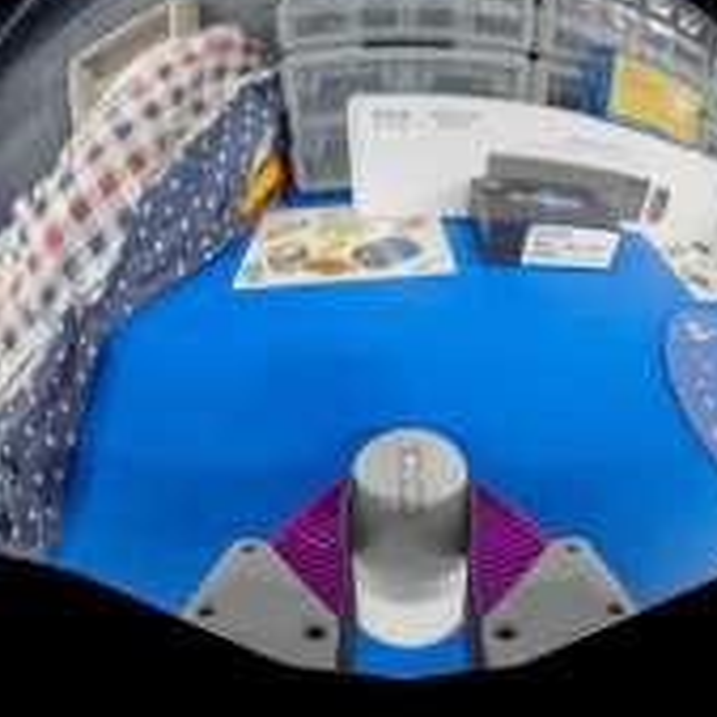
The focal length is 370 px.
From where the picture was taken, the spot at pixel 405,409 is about 9.3 inches away.
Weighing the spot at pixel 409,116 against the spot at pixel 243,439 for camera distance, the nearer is the spot at pixel 243,439.
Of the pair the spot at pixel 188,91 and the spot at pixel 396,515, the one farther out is the spot at pixel 188,91.
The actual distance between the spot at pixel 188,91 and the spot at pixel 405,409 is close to 15.3 inches.
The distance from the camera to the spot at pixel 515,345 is 10.3 inches.
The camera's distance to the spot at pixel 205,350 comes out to 11.2 inches.
